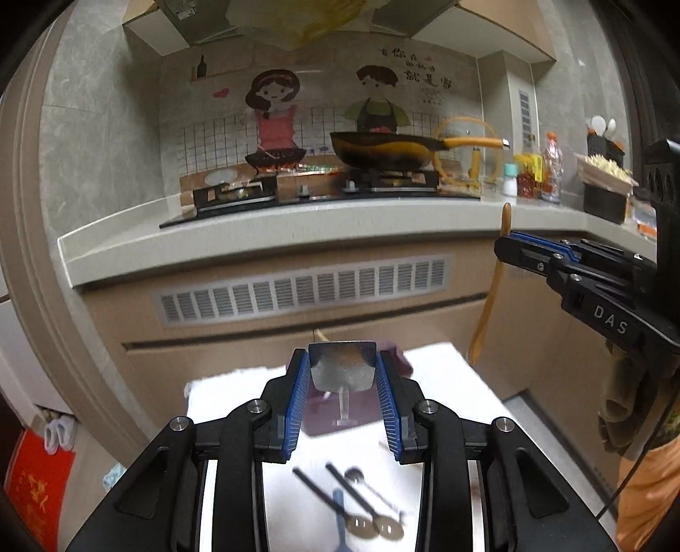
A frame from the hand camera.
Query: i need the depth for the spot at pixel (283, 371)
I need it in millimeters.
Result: About 513 mm.
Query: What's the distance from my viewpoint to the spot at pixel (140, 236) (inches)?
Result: The depth is 13.8 in.
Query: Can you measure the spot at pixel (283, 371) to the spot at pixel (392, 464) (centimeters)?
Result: Approximately 28.7 cm.
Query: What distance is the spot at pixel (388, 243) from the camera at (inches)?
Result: It's roughly 18.0 in from the lens.
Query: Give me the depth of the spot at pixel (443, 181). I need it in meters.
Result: About 0.962 m from the camera.
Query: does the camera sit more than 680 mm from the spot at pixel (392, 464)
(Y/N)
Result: N
